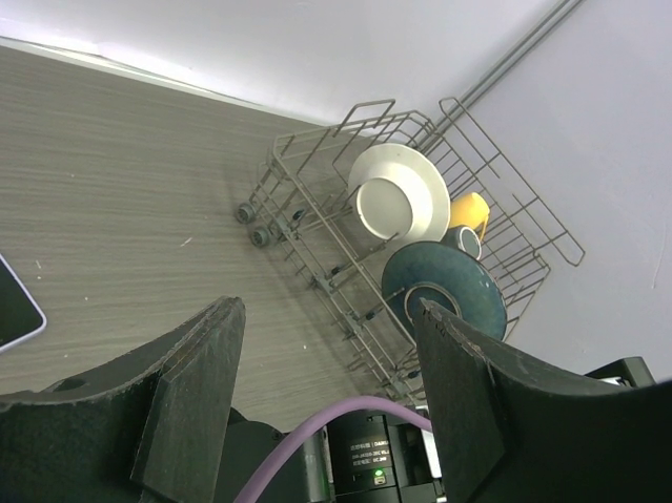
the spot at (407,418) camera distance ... 0.281 m.
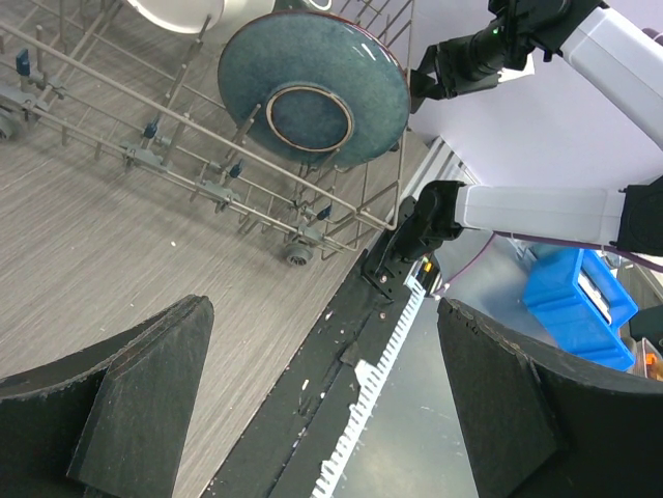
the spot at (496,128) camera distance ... 0.779 m.
